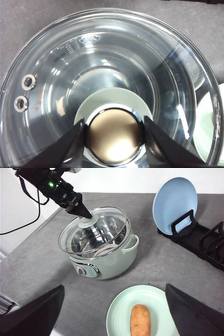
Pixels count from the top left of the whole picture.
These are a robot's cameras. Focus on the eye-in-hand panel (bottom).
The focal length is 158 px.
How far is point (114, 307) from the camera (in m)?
0.479
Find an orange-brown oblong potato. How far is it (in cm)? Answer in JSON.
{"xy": [140, 320], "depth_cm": 39.7}
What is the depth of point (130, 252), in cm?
51.5
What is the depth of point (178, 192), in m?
0.577
